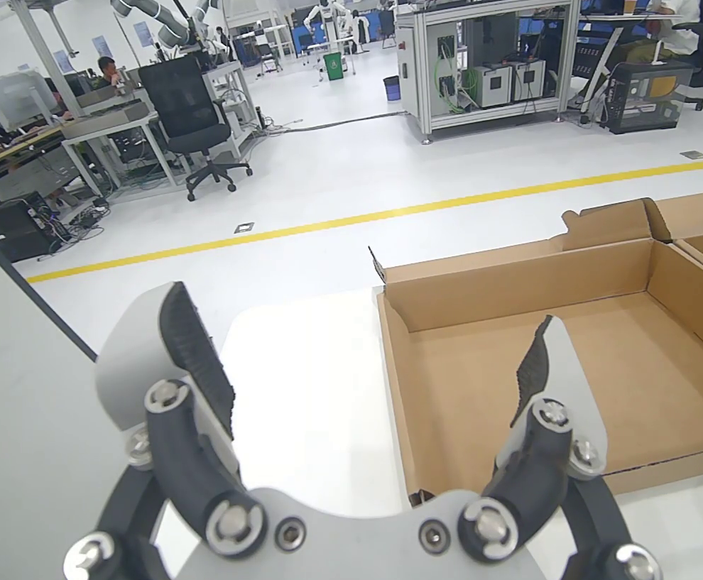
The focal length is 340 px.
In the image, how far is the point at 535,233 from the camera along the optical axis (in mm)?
1690

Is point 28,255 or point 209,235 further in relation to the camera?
point 28,255

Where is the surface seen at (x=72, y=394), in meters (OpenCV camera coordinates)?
(-0.415, 0.154, 0.491)

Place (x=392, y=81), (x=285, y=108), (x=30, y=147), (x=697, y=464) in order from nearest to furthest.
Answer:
(x=697, y=464) → (x=30, y=147) → (x=392, y=81) → (x=285, y=108)

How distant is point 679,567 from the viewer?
0.190 meters

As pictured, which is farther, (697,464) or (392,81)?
(392,81)

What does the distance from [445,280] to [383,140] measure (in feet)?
10.112

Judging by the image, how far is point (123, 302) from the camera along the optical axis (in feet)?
6.290

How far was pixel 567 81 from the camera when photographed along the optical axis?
269.8 centimetres

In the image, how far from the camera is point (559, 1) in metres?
2.293

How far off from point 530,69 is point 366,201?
1.815 m

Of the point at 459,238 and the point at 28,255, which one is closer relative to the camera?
the point at 459,238

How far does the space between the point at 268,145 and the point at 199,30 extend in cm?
122.8

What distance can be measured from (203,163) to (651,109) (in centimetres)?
381.9

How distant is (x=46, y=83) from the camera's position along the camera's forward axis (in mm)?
3282

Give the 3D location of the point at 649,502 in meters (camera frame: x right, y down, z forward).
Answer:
(0.219, 0.157, 0.224)

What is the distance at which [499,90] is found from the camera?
8.851 feet

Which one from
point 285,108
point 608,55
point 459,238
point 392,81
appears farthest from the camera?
point 285,108

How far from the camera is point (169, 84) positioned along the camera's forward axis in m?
2.699

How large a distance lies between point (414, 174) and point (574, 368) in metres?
2.558

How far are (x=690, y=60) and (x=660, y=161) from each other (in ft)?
4.132

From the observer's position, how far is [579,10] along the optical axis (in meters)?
2.319

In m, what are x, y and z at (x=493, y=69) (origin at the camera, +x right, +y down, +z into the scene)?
(1.120, -1.742, 2.614)
